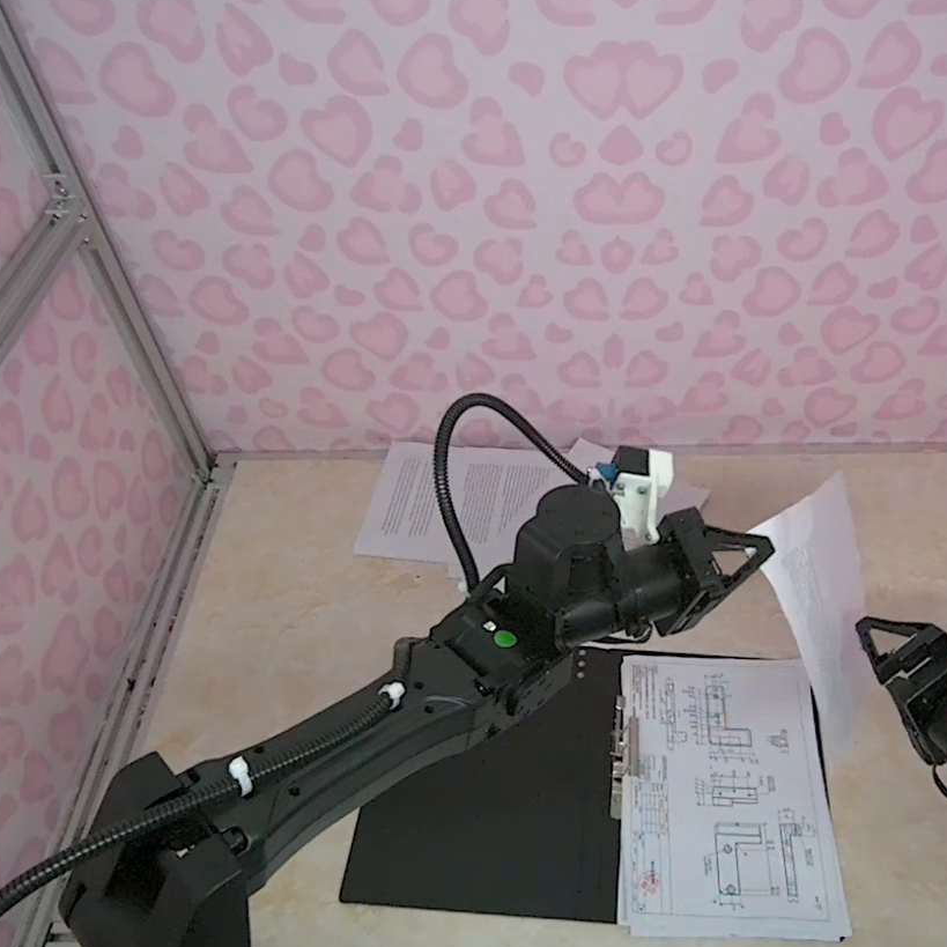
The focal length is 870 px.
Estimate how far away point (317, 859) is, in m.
0.874
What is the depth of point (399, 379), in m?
1.175
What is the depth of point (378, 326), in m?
1.113
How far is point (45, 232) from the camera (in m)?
0.898
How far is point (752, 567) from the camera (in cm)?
67.9
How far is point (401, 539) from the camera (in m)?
1.139
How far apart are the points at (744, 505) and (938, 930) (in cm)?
55.2
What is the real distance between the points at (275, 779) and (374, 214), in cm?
72.7
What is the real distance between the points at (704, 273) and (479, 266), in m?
0.275
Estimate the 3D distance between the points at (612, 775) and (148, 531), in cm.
70.4
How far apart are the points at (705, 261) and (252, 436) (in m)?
0.682
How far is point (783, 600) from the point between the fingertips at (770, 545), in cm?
4.6
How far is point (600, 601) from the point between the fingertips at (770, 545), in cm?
16.7
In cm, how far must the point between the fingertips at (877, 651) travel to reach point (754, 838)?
22.9
